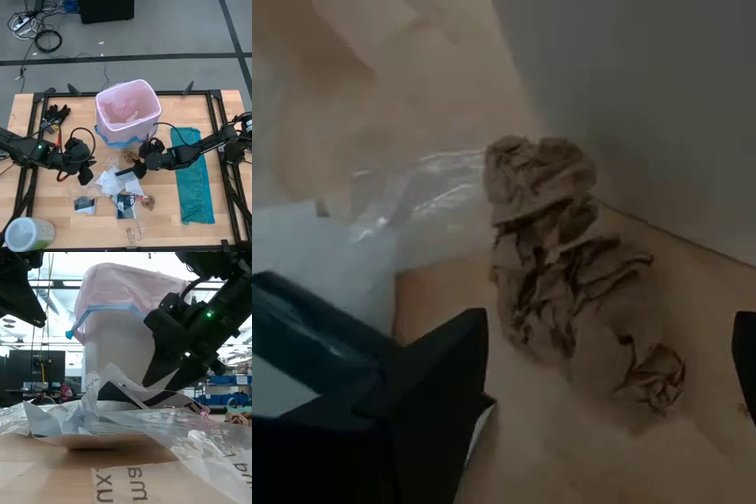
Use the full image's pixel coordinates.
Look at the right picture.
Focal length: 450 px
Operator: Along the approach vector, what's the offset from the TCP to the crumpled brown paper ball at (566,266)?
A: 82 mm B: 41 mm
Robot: B
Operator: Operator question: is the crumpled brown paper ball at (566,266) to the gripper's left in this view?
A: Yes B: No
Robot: A
